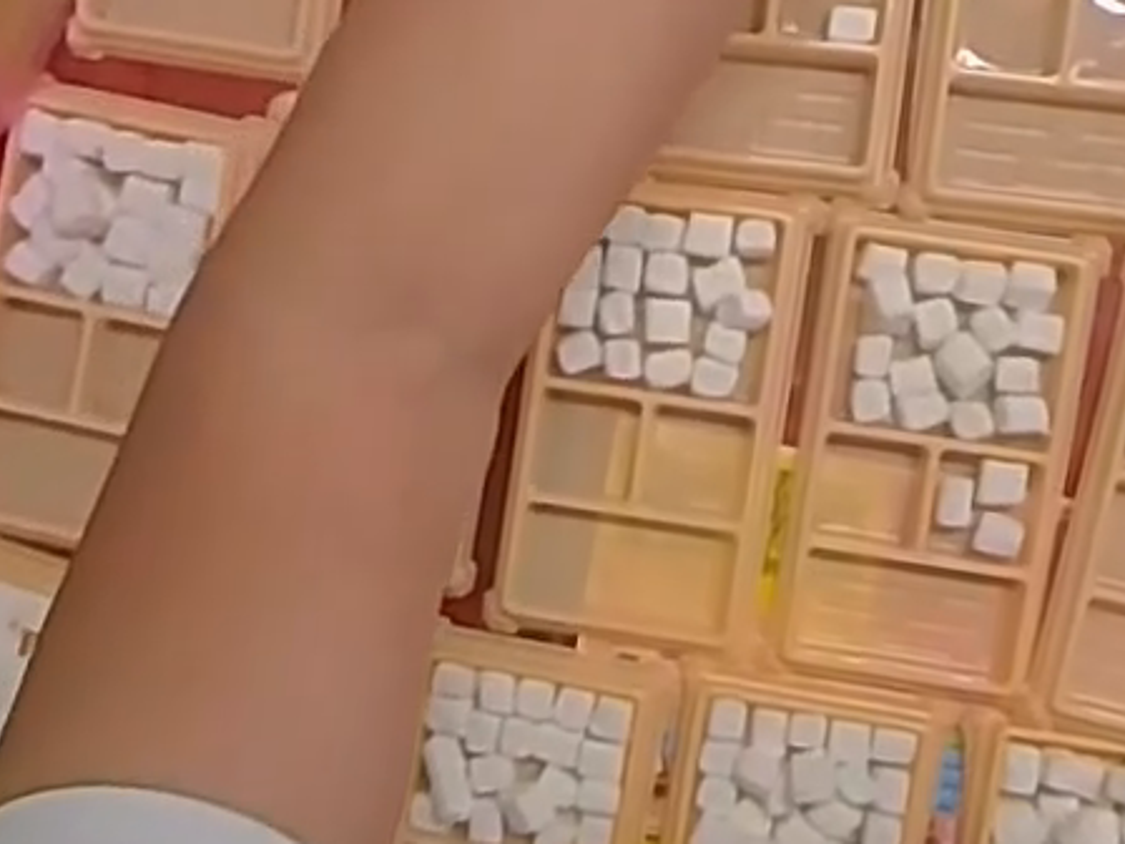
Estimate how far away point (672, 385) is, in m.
0.445
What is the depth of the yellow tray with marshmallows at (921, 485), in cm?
44.7
